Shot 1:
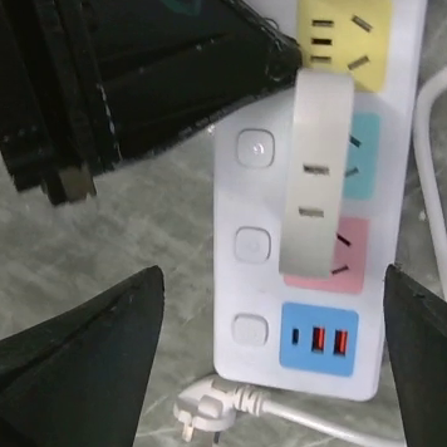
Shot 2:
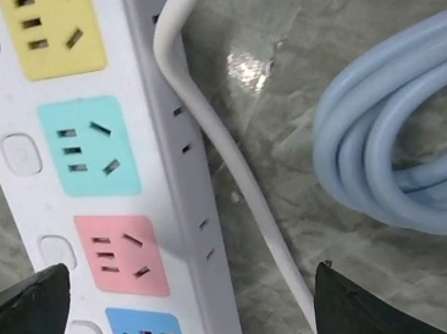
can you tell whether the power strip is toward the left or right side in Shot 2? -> left
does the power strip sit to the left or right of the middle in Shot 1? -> right
